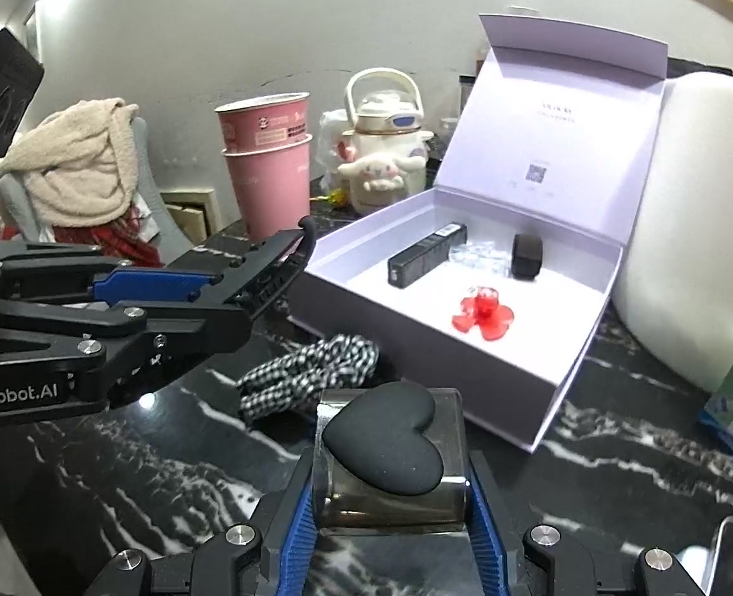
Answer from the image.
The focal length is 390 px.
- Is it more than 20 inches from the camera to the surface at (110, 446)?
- no
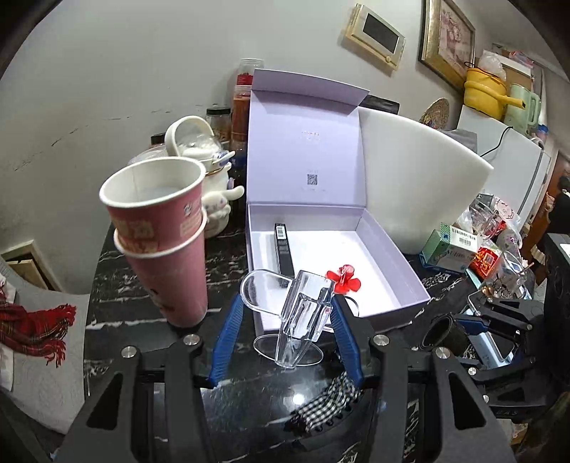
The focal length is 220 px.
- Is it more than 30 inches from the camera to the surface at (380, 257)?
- no
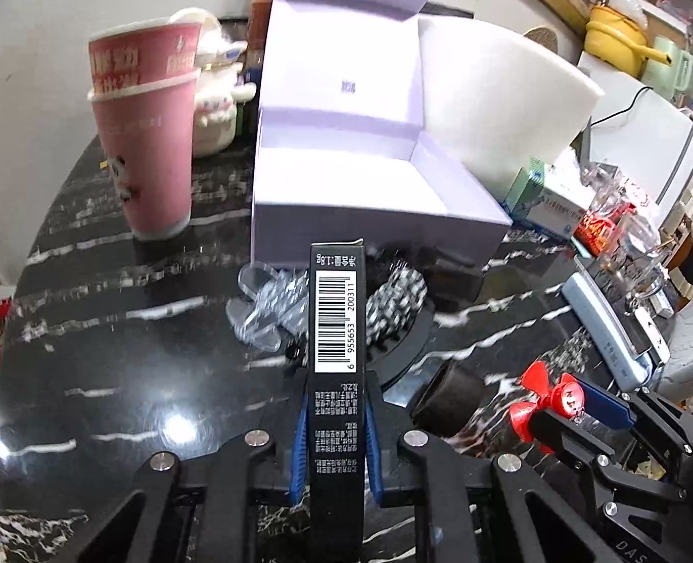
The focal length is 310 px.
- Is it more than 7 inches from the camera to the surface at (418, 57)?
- yes
